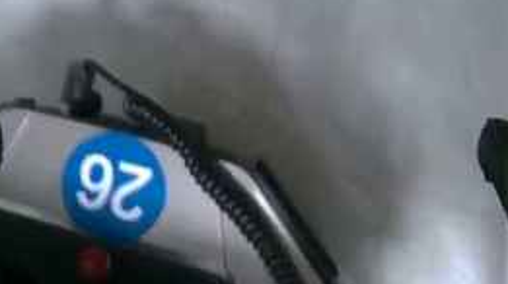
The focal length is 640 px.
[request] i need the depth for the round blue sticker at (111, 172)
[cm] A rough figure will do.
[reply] 56 cm.
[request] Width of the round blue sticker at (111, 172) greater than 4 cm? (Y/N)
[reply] Y.
